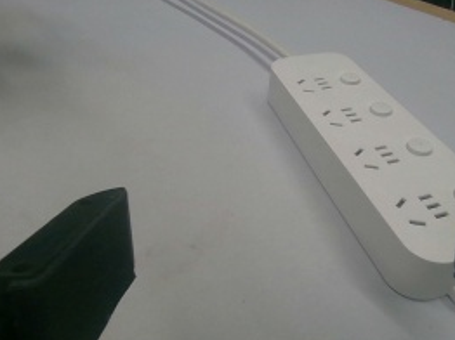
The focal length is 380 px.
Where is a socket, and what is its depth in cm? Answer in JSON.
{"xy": [396, 179], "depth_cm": 19.6}
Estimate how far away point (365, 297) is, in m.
0.181
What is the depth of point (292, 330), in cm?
16.8
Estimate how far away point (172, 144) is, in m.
0.263
